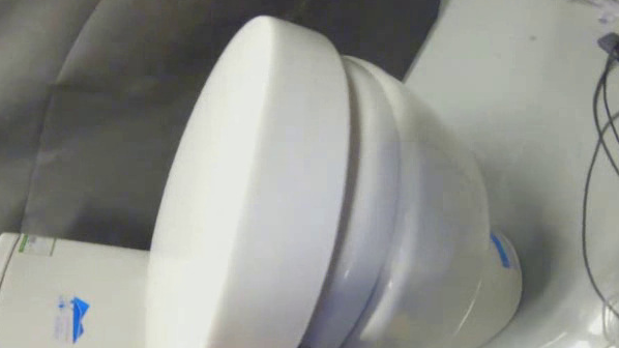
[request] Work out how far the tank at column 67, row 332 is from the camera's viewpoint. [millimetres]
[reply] 346
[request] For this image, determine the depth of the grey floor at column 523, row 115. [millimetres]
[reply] 517
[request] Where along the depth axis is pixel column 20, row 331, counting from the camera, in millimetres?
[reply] 299
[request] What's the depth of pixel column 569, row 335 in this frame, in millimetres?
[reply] 308
